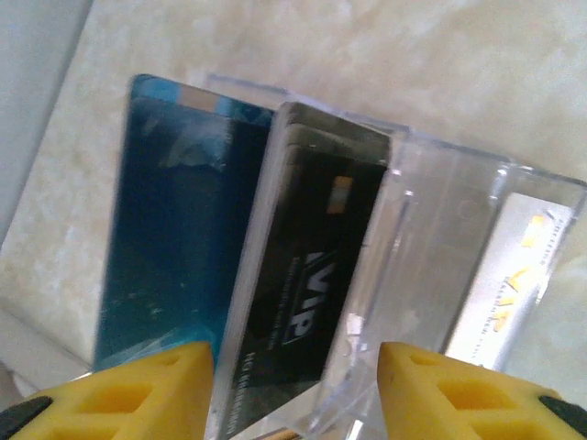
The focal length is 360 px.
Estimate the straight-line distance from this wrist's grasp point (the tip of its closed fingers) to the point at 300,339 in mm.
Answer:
15

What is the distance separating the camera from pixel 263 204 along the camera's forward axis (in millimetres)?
82

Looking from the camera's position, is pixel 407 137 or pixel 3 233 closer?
pixel 407 137

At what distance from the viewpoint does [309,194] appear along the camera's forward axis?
0.09 m

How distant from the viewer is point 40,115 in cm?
29.6

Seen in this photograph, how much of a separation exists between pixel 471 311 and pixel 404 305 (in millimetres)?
62

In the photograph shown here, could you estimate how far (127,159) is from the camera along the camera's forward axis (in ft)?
0.26

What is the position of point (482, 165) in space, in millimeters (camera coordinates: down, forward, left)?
(-24, 150, -79)

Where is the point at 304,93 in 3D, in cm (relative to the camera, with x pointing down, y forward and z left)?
(-6.6, 18.3, -0.5)

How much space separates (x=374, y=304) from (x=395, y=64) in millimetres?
113

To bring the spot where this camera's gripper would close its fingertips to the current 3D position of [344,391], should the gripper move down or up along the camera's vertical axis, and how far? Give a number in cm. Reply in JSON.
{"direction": "down", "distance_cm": 5.3}

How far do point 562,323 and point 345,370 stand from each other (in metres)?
0.10

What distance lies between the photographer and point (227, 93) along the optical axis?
205 millimetres

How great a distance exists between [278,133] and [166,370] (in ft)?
0.18

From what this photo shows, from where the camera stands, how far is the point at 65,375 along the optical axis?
0.901 feet

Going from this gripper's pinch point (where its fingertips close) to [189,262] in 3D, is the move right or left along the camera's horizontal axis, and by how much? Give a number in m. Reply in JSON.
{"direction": "left", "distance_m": 0.027}

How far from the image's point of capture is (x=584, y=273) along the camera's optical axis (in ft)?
0.45

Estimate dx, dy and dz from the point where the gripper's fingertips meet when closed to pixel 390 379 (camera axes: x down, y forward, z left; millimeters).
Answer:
(1, -10, -22)

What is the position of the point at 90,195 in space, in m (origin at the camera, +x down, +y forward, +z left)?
(-0.021, 0.270, 0.153)

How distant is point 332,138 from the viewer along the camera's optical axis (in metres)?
0.09

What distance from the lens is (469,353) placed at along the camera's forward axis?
11.7 centimetres

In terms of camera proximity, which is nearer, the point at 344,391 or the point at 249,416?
the point at 249,416

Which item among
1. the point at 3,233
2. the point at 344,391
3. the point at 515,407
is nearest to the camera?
the point at 515,407

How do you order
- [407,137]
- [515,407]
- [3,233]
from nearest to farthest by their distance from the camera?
[515,407] < [407,137] < [3,233]

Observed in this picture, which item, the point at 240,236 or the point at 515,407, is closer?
the point at 515,407

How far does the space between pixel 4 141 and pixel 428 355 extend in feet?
1.20

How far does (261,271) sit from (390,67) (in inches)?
4.91
